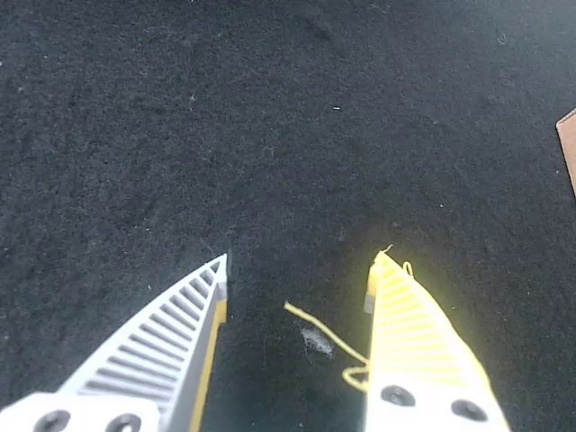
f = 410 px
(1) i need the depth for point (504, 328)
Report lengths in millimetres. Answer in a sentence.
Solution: It's about 191 millimetres away.
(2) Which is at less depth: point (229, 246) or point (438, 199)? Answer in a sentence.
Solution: I'd say point (229, 246).
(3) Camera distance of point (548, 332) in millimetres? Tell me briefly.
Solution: Roughly 197 millimetres.
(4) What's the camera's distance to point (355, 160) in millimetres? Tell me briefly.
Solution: 203 millimetres from the camera.
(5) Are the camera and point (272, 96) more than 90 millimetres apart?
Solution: Yes.
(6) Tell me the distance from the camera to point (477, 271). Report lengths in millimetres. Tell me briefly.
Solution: Approximately 199 millimetres.
